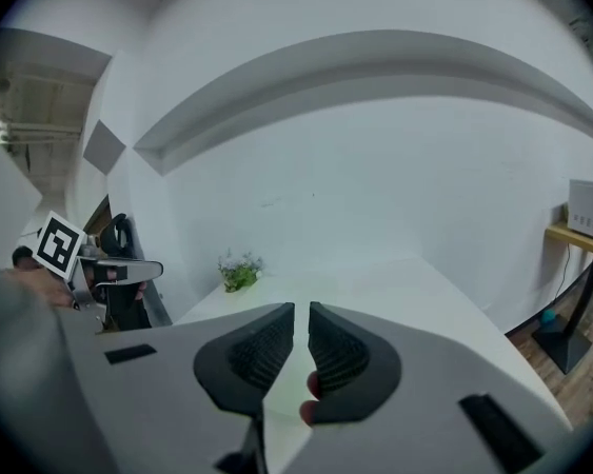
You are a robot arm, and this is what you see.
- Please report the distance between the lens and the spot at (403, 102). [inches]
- Approximately 14.2 inches
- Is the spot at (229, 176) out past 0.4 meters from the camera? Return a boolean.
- True
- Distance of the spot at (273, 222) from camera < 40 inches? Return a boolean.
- True
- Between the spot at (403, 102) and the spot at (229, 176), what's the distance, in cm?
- Approximately 69.3 centimeters
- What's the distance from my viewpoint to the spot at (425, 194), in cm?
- Approximately 42.7 centimeters
